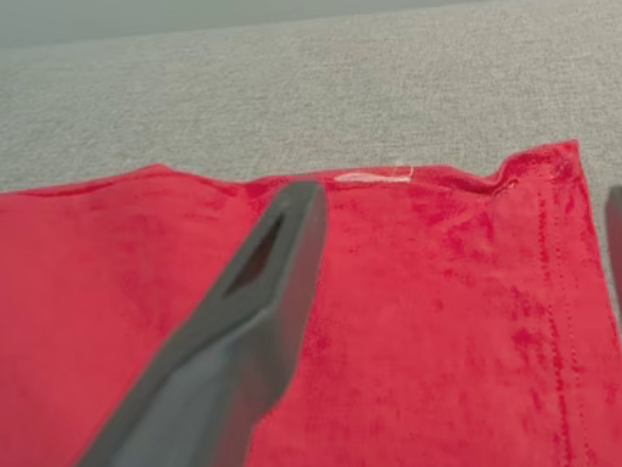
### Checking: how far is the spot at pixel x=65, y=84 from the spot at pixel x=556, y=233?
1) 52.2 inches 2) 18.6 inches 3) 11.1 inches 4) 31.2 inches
3

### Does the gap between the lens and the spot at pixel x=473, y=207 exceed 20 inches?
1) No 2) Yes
1

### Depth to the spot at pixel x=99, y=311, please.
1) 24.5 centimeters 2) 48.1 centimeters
1

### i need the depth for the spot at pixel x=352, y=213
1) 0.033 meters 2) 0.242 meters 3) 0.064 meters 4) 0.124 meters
2

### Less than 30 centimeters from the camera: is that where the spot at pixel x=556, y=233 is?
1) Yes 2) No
1

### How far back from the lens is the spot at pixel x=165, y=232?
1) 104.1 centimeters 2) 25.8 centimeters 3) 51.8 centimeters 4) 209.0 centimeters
2

